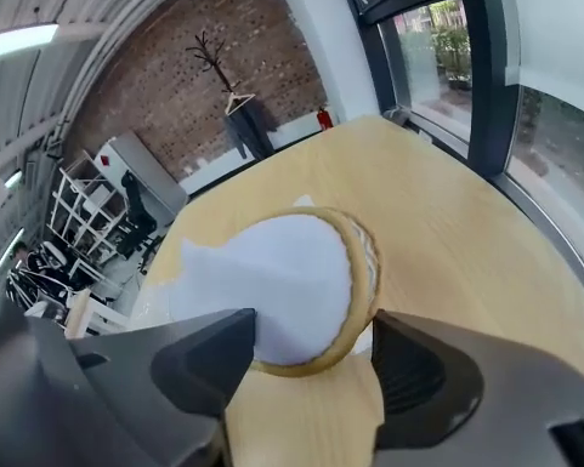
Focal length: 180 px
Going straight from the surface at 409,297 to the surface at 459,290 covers 0.040 m.
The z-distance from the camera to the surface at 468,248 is 0.116 m.
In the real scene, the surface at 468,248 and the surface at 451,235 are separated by 0.019 m, point to point.
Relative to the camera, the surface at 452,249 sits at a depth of 0.124 m.
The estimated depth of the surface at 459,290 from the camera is 0.104 m.
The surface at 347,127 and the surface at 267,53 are 2.169 m apart.
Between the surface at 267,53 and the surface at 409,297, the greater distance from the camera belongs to the surface at 267,53.
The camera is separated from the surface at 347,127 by 0.361 m.
